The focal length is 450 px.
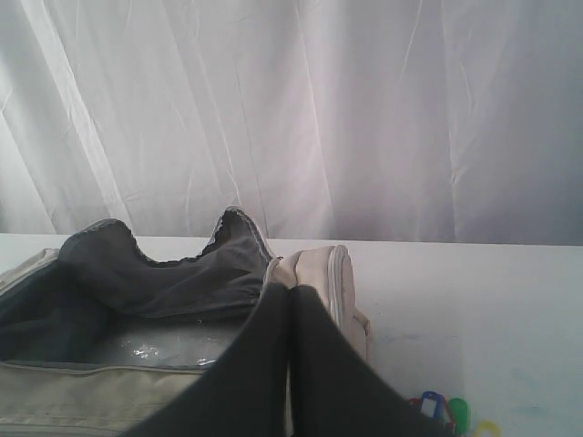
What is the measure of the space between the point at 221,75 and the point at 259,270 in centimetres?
45.4

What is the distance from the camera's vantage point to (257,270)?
24.95 inches

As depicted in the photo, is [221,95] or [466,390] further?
[221,95]

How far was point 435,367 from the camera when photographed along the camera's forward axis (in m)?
0.578

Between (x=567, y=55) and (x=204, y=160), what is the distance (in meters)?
0.715

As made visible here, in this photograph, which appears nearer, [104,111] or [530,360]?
[530,360]

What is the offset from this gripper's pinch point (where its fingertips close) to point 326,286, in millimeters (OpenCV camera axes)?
(38, 60, 355)

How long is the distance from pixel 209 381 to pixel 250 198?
95.6 cm

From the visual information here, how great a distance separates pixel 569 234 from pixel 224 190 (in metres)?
0.701

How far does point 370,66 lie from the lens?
2.624 ft

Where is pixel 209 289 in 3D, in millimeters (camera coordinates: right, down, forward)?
(-111, 123, 612)

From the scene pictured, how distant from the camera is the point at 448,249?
811mm

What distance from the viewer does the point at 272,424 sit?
0.061 metres

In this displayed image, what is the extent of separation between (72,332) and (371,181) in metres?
0.585

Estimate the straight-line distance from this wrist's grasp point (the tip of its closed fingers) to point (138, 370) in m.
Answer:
0.389

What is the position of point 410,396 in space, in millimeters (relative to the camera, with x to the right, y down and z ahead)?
(144, 238, 545)

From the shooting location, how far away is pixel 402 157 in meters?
0.855

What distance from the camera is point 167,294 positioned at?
1.983ft

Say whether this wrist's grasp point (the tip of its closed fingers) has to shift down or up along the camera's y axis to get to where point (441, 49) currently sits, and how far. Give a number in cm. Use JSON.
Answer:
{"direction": "up", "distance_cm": 28.1}

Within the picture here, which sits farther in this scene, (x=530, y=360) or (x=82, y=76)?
(x=82, y=76)

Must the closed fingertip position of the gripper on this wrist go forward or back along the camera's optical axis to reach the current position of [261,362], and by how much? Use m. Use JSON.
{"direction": "back", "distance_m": 0.041}

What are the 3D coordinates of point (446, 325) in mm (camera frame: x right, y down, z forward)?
(221, 179, 642)

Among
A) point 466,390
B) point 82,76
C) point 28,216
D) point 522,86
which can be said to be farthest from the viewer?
point 28,216

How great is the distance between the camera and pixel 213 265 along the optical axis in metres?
0.660

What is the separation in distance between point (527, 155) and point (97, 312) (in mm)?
729

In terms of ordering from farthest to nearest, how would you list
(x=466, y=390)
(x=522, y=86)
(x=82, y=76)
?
(x=82, y=76), (x=522, y=86), (x=466, y=390)

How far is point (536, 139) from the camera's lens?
0.770 metres
